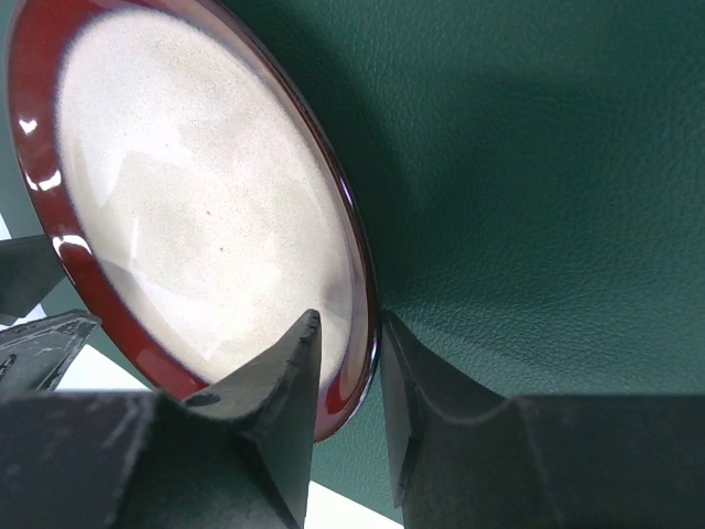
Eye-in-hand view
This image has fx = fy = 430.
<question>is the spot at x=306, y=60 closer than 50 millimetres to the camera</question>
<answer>no</answer>
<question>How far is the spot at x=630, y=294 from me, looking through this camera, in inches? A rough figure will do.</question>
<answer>That's 4 inches.</answer>
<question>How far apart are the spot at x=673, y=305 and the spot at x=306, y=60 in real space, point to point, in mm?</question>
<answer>Approximately 122 millimetres.</answer>
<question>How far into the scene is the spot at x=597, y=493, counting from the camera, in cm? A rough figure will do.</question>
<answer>Approximately 3 centimetres.</answer>
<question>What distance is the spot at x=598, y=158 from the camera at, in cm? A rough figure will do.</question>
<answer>Around 10 centimetres.</answer>
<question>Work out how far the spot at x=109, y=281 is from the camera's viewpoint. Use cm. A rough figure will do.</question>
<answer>About 24 centimetres from the camera.</answer>
